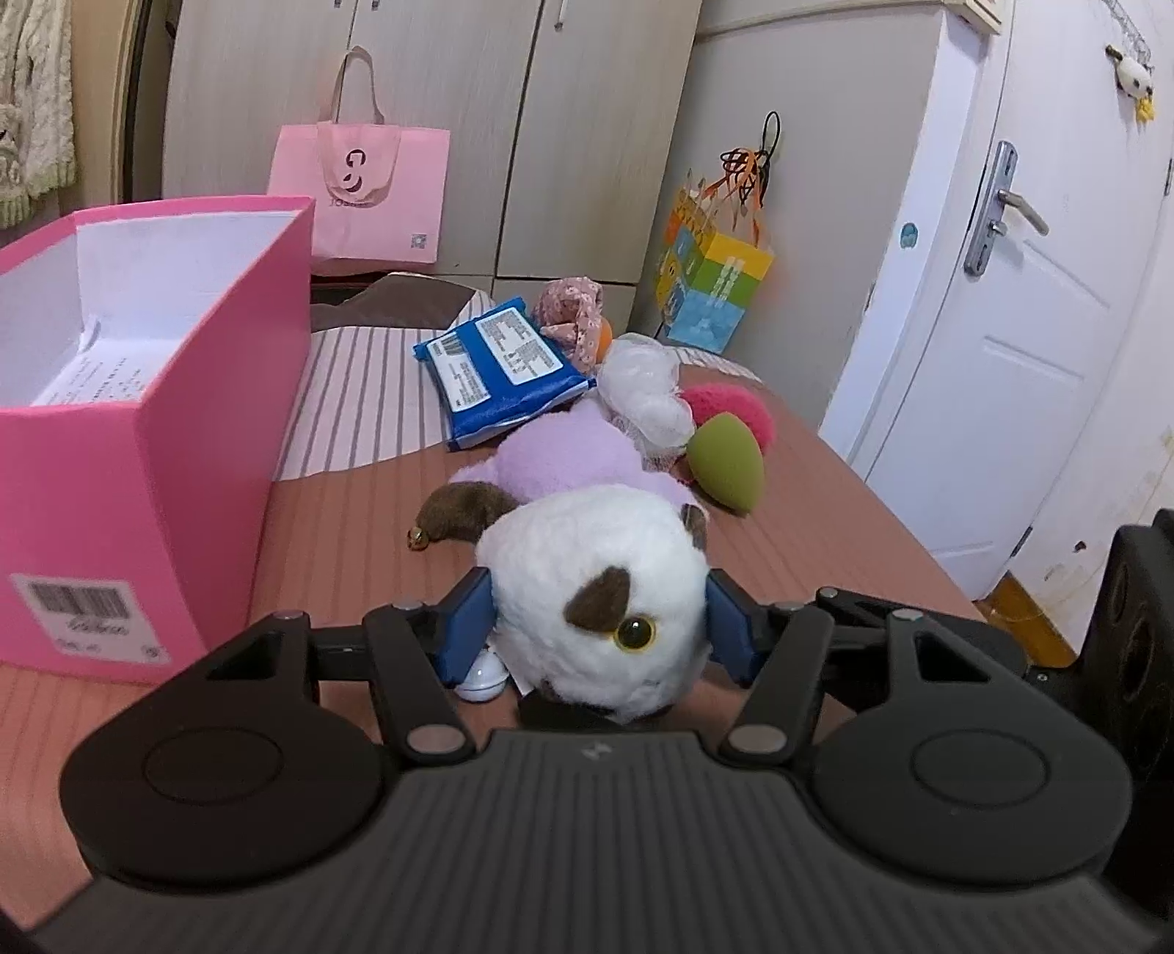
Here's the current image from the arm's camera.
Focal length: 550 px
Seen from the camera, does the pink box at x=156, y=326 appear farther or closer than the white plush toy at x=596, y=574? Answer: Farther
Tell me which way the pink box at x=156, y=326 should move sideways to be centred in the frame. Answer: Right
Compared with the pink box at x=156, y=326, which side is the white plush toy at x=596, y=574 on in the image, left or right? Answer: Right
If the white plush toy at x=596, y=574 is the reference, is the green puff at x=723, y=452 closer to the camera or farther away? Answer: Farther
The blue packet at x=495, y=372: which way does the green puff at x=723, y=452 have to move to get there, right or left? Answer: Left
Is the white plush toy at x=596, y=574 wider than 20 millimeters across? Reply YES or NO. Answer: YES
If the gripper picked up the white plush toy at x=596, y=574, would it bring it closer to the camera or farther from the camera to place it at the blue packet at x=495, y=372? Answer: Farther
